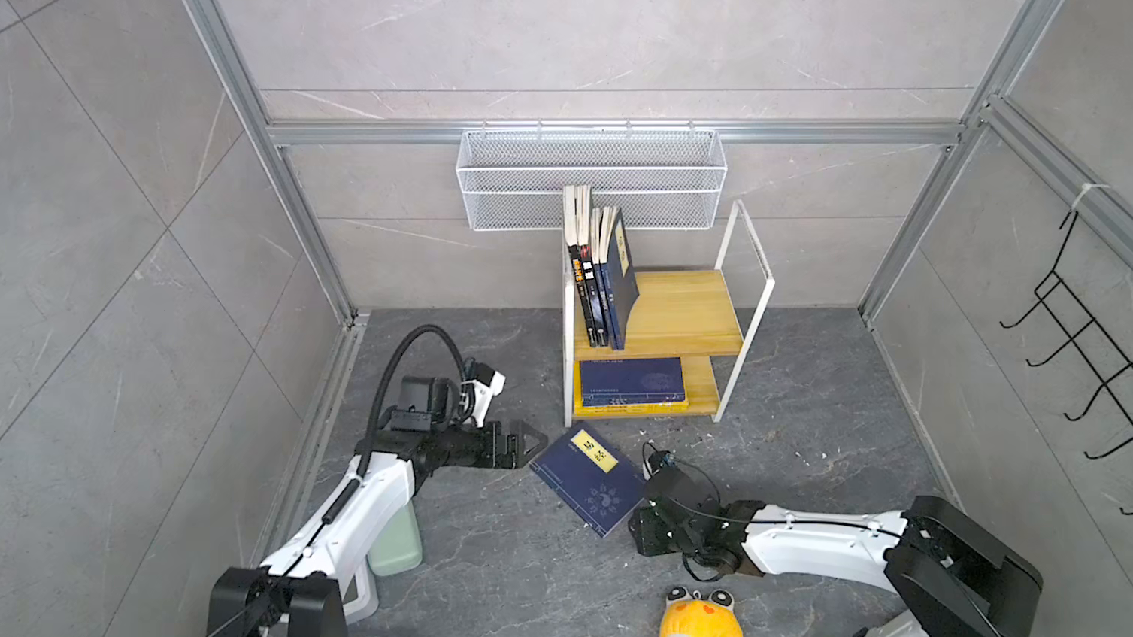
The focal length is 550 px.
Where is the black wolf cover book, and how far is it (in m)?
(591, 277), 0.777 m
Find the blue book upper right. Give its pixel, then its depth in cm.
(602, 218), 81.6 cm
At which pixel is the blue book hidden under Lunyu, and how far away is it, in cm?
(637, 379), 99.0 cm
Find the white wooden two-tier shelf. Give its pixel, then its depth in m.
(636, 343), 0.899 m
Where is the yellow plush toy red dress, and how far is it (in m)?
(700, 635), 0.732 m
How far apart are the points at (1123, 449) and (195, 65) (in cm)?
137.4
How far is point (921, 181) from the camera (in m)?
1.032
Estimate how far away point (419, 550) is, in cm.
86.7
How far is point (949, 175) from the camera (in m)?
0.992
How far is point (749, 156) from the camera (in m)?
0.996
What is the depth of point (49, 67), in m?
0.579
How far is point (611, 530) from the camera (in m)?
0.905
